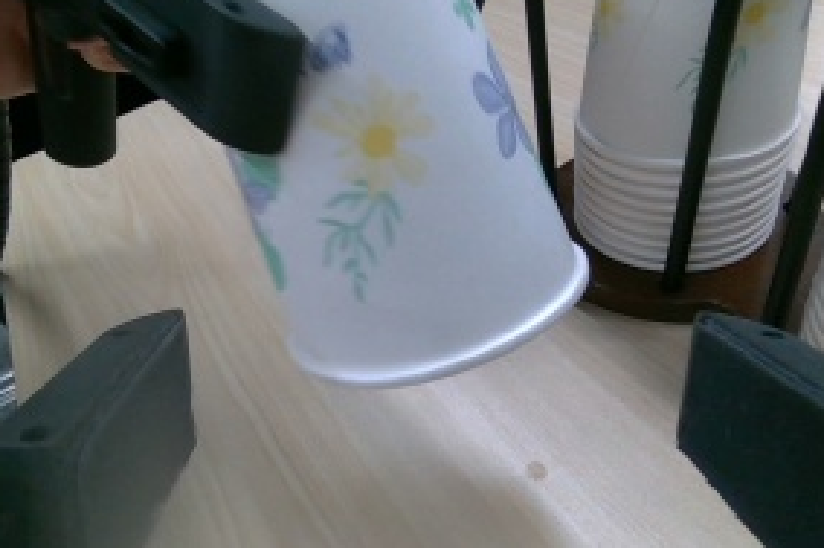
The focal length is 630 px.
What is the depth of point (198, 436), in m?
0.233
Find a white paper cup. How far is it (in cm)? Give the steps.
Location: (427, 268)
Edge pixels: (245, 191), (514, 108)
Size in pixels = √((514 - 245)² + (191 - 108)²) = 282 px
Physical size ≈ 5.4 cm
Distance from the camera = focal length · physical size / size in pixels = 630 · 5.4 / 282 = 12.1 cm
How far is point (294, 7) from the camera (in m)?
0.103
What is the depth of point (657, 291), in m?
0.224
